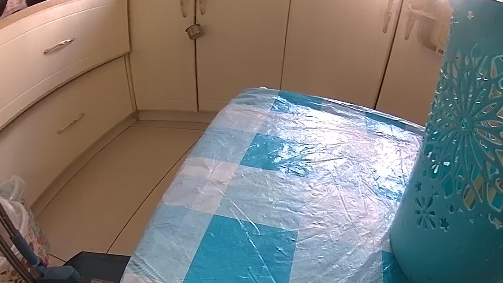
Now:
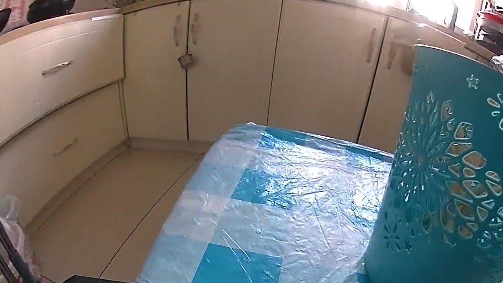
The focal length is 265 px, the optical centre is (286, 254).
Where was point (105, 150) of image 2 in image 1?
[112, 123]
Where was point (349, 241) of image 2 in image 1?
[373, 215]
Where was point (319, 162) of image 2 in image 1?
[336, 128]
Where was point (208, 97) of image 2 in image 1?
[218, 66]
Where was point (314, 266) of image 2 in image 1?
[333, 242]
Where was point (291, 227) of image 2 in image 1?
[307, 197]
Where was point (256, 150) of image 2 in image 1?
[268, 114]
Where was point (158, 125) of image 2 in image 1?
[167, 97]
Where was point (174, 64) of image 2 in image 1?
[181, 35]
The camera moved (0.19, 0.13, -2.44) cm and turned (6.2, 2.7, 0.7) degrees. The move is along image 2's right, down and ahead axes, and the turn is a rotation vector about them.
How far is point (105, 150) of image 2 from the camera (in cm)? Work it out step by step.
Same point in image 1: (112, 123)
Lens distortion: too large to triangulate
Depth by eye ≈ 96.4 cm
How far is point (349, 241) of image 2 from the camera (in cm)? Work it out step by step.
Same point in image 1: (373, 215)
Lens distortion: small
With the camera's turn undone = (373, 215) rotated by (-6.2, -2.7, -0.7) degrees = (358, 243)
Shift in x = 358 − 349 = 9 px, too small to triangulate
Depth by eye ≈ 21.1 cm
